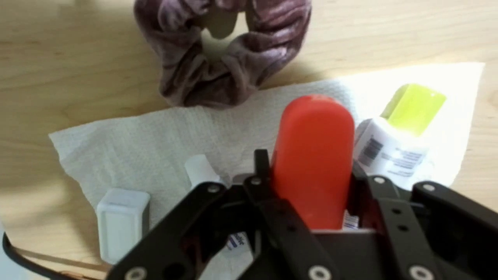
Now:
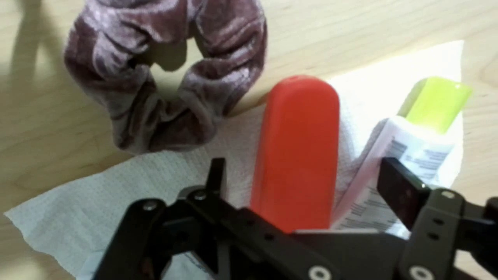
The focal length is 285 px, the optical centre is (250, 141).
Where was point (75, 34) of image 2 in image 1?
out of view
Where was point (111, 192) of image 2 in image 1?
[142, 136]
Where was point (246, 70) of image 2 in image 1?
[284, 49]
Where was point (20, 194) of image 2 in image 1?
[64, 121]
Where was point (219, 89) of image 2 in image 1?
[258, 60]
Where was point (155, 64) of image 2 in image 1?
[205, 29]
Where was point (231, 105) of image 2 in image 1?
[265, 77]
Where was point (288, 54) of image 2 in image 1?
[323, 44]
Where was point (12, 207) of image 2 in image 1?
[56, 130]
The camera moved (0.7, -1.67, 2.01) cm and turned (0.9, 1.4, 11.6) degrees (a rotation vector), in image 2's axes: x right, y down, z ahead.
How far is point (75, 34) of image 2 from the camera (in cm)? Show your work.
In image 1: out of view, so can't triangulate
Estimated depth ≈ 13.2 cm
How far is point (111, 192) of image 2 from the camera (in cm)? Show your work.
In image 1: (142, 136)
Lens distortion: small
With the camera's turn undone = (142, 136) rotated by (-0.9, -1.4, -11.6) degrees = (136, 163)
Disparity in y = 163 - 192 = -29 px
Pixels from centre = 163 - 141 = 22 px
Depth = (focal length × move down - pixels from centre × move ahead) / disparity = (285 × (-1.67) - 22 × 2.01) / (-29) = (-475.95 - 44.22) / (-29) = -520.17 / (-29) = 17.9 cm
